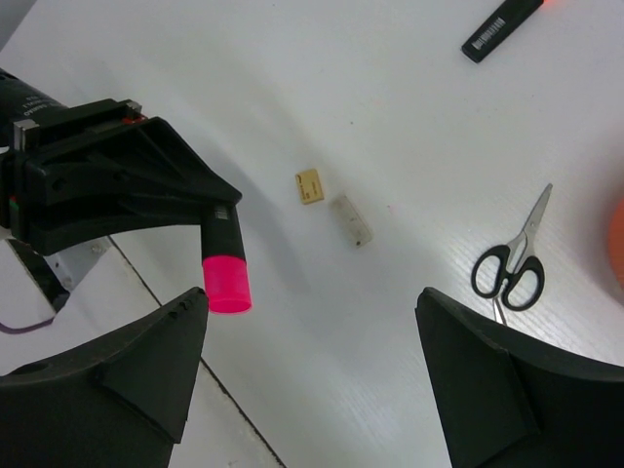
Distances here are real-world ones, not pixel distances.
Measure the straight-line distance from pixel 292,284 to pixel 523,241. A rough figure will do. Tell me briefly.
Pixel 292,284 and pixel 523,241 sit about 22 centimeters from each other.
Can you tell how far pixel 523,241 is from the camera? A rough figure will do. Tell me briefly.
Pixel 523,241 has a depth from the camera of 34 centimeters.
So which is further, pixel 474,17 or pixel 120,387? Use a full sentence.
Given pixel 474,17 and pixel 120,387, the farther one from the lens is pixel 474,17.
Which is further off, pixel 87,38 or pixel 519,175? Use a full sentence.
In terms of distance to the camera, between pixel 87,38 and pixel 519,175 the larger belongs to pixel 87,38.
